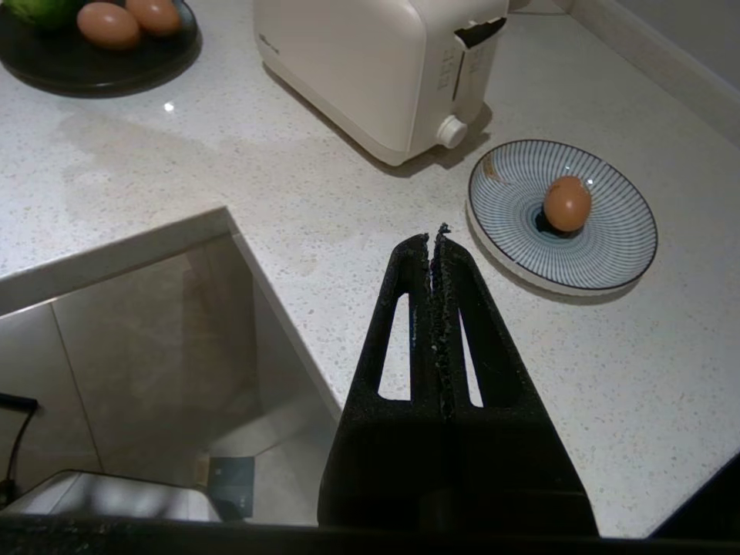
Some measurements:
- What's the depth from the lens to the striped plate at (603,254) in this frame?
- 18.0 in, roughly.
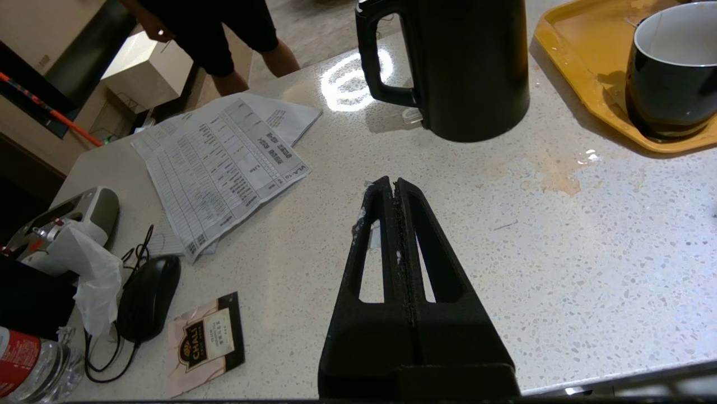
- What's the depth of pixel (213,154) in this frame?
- 23.8 in, roughly.
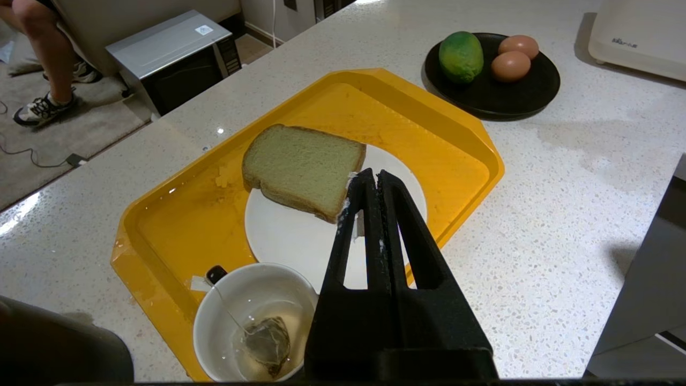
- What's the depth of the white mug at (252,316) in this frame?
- 12.1 in, roughly.
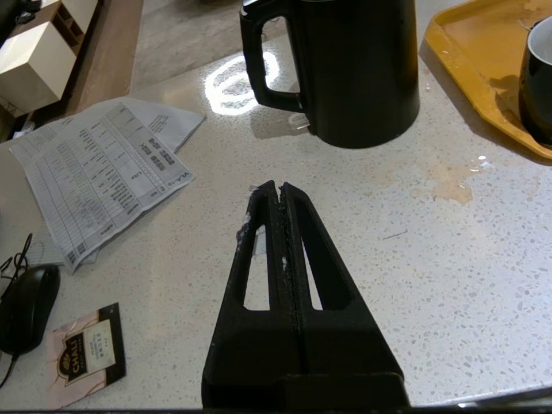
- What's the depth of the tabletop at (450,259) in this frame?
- 14.1 in, roughly.
